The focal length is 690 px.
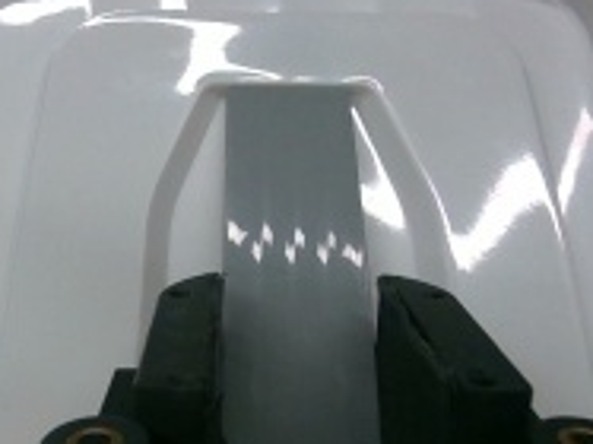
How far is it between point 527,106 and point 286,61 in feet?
0.170

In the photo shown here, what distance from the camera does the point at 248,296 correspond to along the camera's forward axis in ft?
0.357

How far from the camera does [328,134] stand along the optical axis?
0.442 feet

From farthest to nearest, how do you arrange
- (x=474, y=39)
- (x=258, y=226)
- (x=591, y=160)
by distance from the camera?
(x=474, y=39) → (x=591, y=160) → (x=258, y=226)

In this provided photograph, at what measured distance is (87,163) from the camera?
0.139m

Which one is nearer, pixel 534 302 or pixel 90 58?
pixel 534 302

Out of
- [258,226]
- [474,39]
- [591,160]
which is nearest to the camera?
[258,226]

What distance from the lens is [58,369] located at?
0.109 metres

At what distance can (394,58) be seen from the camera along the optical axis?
15.8 cm

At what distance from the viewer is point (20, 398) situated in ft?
0.346

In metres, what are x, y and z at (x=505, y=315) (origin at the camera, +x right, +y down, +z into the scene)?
(0.035, 0.016, 0.119)

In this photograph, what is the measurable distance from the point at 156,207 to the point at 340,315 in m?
0.046

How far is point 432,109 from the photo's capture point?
15.0cm

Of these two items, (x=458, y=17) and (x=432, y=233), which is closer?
(x=432, y=233)

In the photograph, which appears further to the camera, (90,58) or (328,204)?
(90,58)

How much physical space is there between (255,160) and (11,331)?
0.175ft

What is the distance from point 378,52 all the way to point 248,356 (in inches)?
3.36

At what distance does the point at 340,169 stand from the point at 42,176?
60 mm

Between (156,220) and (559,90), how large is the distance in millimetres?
89

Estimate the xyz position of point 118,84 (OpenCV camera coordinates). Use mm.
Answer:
(-39, -30, 153)

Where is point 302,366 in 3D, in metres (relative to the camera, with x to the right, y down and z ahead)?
(0.001, 0.021, 0.100)

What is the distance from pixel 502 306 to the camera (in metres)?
0.120

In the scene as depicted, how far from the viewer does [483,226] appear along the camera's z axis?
13.2cm
